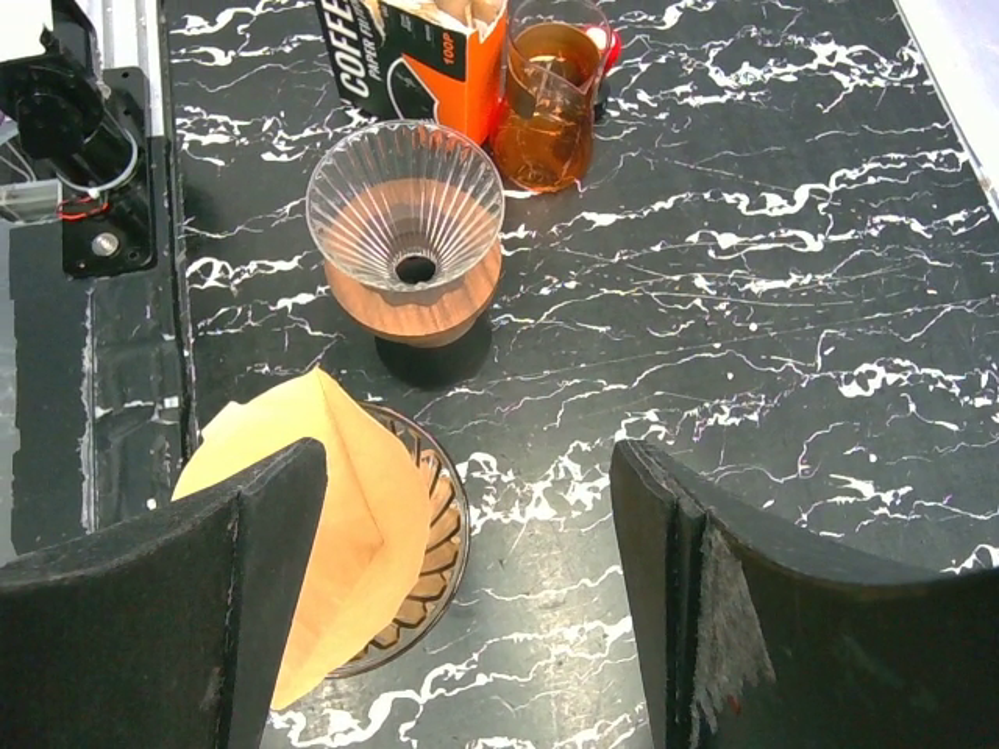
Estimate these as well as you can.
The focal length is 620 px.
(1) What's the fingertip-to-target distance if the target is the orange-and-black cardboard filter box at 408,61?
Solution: It's 401 mm.
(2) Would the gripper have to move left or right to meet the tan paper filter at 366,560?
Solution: I'm going with left.
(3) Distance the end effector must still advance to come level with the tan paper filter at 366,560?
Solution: 38 mm in the pointing direction.
